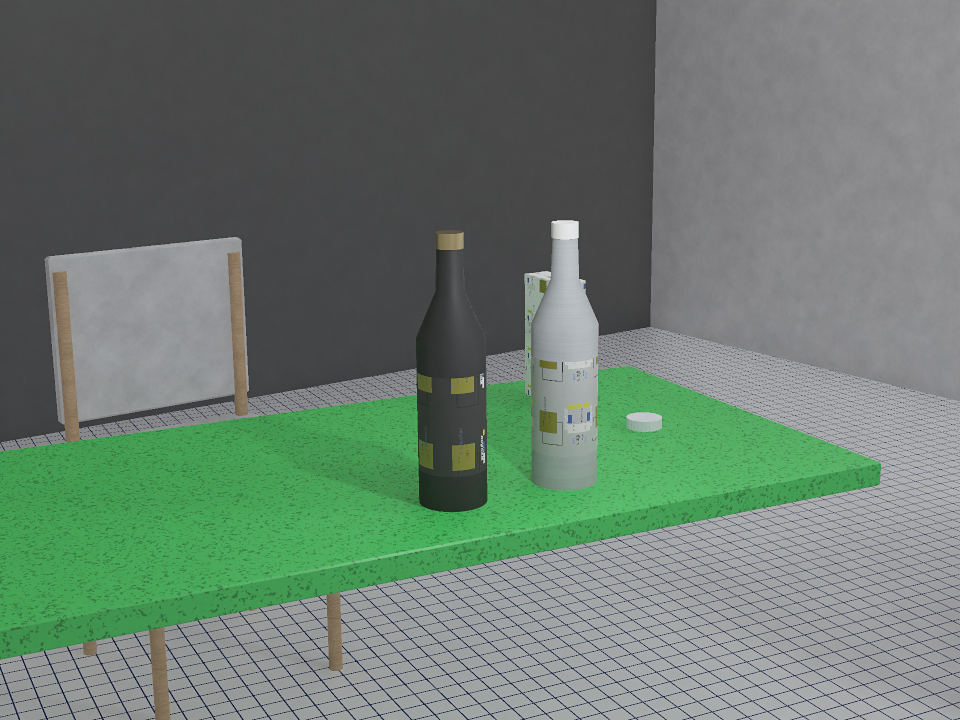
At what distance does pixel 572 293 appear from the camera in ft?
5.044

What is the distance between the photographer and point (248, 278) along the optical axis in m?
4.871

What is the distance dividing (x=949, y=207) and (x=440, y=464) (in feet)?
12.136

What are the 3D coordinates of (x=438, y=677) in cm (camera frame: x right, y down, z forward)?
(-8.4, 64.5, 281.4)

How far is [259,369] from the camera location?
4.964m

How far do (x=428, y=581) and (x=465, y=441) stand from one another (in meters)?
1.867

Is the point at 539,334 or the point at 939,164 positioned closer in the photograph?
the point at 539,334

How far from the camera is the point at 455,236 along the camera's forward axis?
1461 millimetres

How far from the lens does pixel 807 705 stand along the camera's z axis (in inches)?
105.60

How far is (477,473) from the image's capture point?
1508 millimetres

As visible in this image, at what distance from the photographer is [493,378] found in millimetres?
5204

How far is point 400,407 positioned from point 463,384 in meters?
0.460

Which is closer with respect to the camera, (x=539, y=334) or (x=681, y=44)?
(x=539, y=334)

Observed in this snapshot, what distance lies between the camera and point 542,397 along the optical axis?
1.558 metres

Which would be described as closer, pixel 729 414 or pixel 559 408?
pixel 559 408

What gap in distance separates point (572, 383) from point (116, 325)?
5.100ft

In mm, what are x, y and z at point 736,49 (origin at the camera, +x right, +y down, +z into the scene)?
(1005, -1217, 5425)
